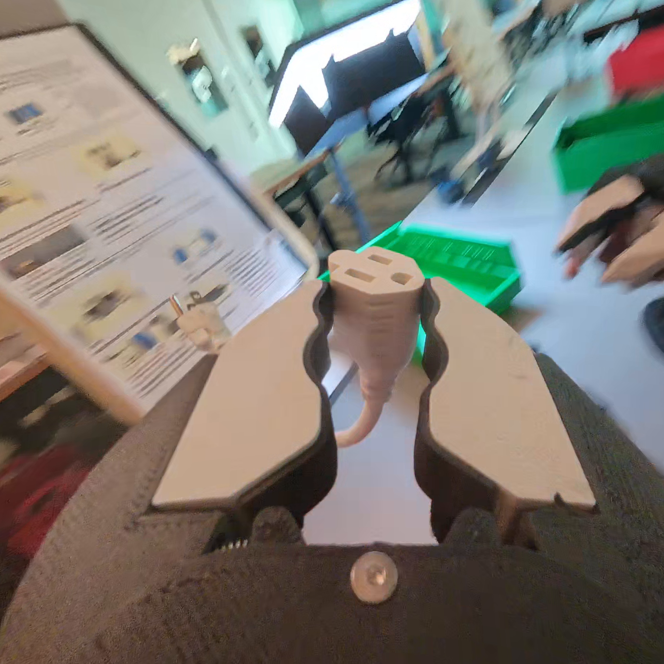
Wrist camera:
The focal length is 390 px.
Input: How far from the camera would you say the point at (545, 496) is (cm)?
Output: 6.1 centimetres.
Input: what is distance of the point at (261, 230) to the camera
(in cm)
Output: 59.2 centimetres.
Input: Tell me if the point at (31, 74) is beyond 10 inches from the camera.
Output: Yes.
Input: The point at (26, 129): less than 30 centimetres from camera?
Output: No.
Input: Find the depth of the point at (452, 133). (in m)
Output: 3.980 metres.
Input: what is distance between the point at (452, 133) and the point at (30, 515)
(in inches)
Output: 173.3 inches.
